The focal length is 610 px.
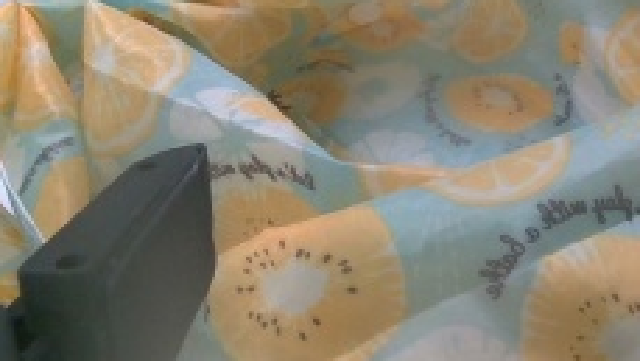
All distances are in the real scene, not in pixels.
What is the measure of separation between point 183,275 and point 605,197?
0.08 metres

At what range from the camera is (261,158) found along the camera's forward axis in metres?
0.15

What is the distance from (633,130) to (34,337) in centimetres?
9.8

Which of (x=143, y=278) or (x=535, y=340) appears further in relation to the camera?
(x=535, y=340)

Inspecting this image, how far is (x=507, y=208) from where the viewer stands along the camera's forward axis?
4.35 inches

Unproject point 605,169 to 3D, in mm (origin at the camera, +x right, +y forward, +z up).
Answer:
(55, 112, 2)

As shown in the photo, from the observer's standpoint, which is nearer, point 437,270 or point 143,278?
point 143,278

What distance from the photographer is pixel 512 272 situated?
4.36 inches

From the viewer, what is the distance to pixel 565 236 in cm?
11.1

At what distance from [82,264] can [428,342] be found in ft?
0.22

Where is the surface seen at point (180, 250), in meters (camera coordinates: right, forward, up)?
(-0.019, 0.088, -0.010)

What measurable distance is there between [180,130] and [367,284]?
7.6cm

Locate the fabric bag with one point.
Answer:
[451, 127]

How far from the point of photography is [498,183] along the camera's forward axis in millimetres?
113

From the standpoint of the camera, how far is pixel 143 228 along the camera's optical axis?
0.08 metres

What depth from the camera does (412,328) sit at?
11.3cm

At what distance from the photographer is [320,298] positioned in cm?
11.3
